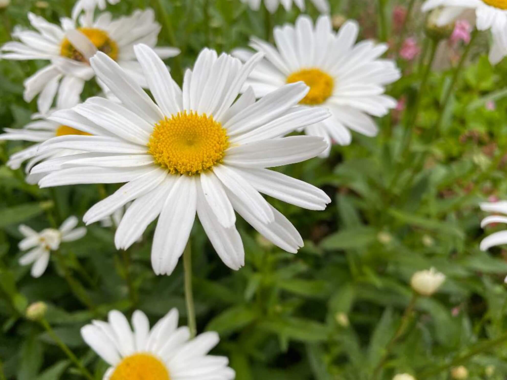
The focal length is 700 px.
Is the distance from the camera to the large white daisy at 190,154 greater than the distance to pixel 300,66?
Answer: no
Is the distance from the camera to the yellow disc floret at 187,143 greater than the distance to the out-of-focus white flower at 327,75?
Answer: no
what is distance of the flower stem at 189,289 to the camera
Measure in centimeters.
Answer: 21.9 cm
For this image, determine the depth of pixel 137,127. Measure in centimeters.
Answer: 21.1 cm
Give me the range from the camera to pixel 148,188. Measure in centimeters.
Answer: 20.0 cm
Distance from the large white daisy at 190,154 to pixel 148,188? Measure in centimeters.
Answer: 1.6 cm
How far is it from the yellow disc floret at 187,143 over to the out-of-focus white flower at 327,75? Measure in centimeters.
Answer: 10.7 cm
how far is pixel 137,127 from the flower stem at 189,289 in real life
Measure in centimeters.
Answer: 5.2 cm
